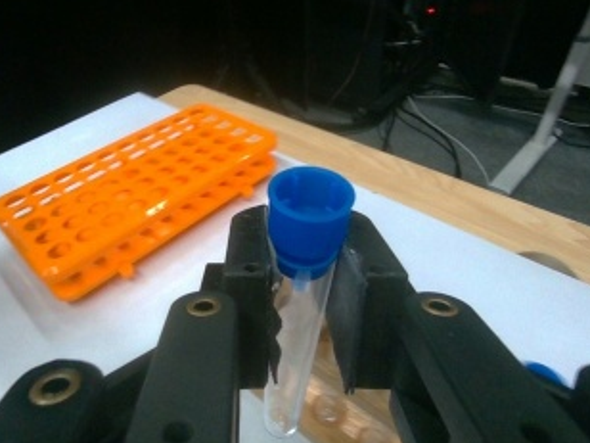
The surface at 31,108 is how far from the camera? 3.4ft, roughly.
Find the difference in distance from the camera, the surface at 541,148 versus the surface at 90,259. It's 4.1ft deeper.
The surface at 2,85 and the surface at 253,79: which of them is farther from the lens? It's the surface at 253,79.
